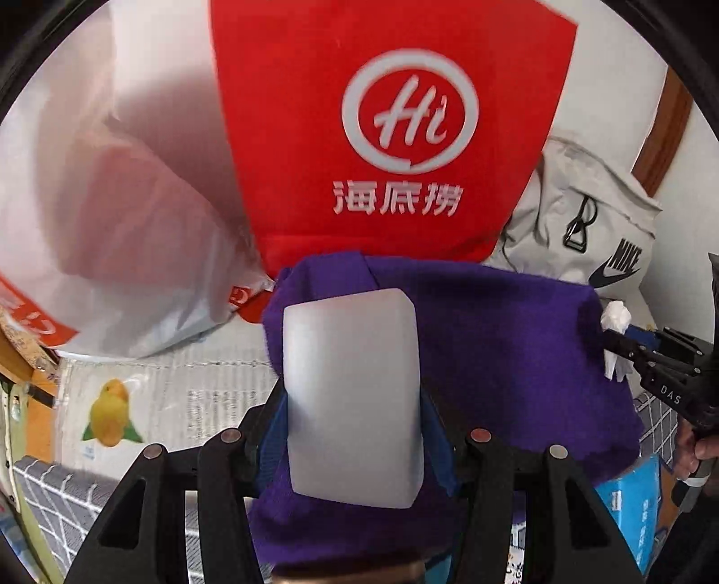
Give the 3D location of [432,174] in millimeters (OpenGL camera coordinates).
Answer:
(54, 95, -169)

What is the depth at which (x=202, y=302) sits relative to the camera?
7.49 inches

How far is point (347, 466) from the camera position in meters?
0.088

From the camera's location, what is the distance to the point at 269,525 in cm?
10.8

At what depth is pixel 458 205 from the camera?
0.635 feet

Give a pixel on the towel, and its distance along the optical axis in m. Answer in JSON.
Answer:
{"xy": [517, 360], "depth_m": 0.217}

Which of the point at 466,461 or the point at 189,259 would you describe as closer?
the point at 466,461

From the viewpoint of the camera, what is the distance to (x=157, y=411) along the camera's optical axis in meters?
0.174

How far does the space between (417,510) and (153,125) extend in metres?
0.363

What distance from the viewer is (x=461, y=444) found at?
6.9cm

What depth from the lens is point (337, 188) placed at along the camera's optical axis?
0.175m

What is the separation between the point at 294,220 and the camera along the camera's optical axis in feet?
0.648

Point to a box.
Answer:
(628, 503)

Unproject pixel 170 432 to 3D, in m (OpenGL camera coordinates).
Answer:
(-0.145, -0.095, -0.167)

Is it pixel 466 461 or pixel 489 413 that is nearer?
pixel 466 461

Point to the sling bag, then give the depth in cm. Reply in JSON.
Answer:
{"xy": [584, 225], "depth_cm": 20.6}

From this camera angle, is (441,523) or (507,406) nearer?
(441,523)

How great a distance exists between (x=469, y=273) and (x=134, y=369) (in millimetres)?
317

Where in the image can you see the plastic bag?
(112,201)

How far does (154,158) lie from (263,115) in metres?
0.081

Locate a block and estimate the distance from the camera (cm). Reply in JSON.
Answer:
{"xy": [352, 394], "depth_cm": 9.2}

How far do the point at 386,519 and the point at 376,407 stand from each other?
0.270 ft

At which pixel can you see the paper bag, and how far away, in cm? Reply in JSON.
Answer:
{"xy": [391, 135], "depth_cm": 14.3}
